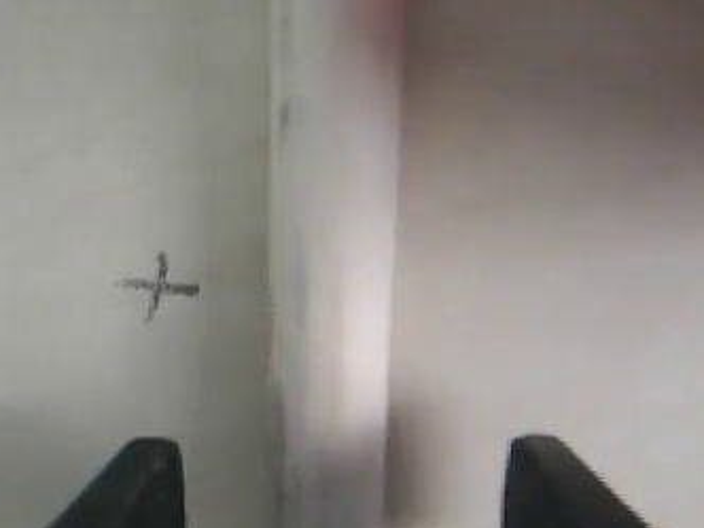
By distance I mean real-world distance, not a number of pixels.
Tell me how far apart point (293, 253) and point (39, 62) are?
0.038m

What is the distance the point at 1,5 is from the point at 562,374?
0.080m

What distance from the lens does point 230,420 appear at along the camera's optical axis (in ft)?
0.442

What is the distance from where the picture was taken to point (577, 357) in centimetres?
12.9

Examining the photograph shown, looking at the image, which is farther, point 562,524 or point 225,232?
point 225,232

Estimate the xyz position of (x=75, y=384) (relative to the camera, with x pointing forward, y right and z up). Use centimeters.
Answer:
(13.5, -3.6, -1.6)

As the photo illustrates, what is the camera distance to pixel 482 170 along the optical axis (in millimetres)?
123

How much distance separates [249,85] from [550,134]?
36 mm

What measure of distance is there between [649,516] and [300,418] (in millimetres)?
46

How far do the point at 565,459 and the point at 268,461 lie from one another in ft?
0.139

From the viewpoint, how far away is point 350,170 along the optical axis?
12.4 centimetres

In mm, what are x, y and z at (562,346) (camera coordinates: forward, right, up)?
(128, 26, -10)

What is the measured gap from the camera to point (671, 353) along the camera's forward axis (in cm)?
12.8

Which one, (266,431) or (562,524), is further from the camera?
(266,431)

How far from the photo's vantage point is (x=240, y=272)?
12.9cm

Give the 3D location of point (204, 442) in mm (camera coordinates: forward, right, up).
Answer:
(136, -19, -23)

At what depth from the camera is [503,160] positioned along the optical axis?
122 mm

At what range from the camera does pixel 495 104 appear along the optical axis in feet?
0.395

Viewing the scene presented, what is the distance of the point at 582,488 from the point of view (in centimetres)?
10.3

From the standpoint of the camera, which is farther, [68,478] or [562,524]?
[68,478]

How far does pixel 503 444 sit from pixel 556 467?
26mm
